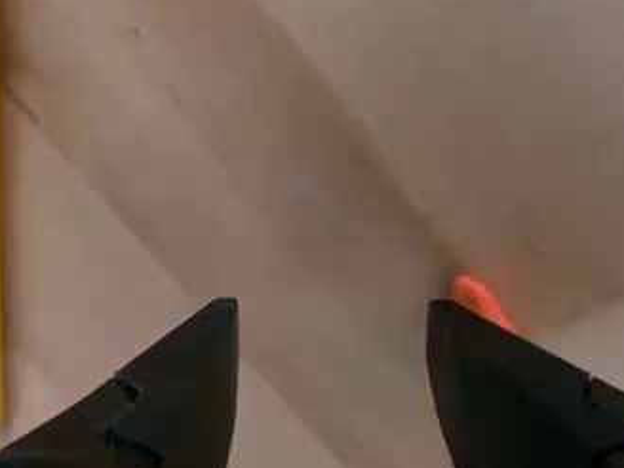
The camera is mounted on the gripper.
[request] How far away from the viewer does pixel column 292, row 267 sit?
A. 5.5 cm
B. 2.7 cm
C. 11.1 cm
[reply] C
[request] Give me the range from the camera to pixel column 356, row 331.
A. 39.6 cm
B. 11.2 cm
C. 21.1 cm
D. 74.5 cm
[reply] B
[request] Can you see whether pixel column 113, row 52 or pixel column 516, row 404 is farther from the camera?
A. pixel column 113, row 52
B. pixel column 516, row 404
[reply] A
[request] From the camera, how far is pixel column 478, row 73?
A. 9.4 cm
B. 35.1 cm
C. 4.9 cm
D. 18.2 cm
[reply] A
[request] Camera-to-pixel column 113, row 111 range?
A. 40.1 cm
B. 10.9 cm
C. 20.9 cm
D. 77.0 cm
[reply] B
